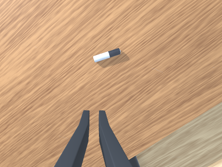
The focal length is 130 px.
Operator: Judging by depth only, is the battery at x=106, y=54 nearer to the viewer than pixel x=166, y=78?
Robot: yep
Operator: From the camera, how far is pixel x=117, y=50 (m)? Just the number.
Robot: 0.215
Operator: If I'm looking through this camera, how far away is pixel x=0, y=9 (m)? Just the number.
Robot: 0.185
Operator: Determine whether pixel x=10, y=73 is located at a distance greater than 0.5 metres from the camera.
Robot: nope
Operator: i need the depth for pixel x=29, y=53
Give it in m. Just the number.
Robot: 0.208
Operator: Does pixel x=86, y=64 fall at a range of less than 0.3 metres from the camera?
Robot: yep
Operator: How far apart are the battery at x=106, y=54 and pixel x=86, y=64 in real space, point to point (m)? Just the number.
Robot: 0.038
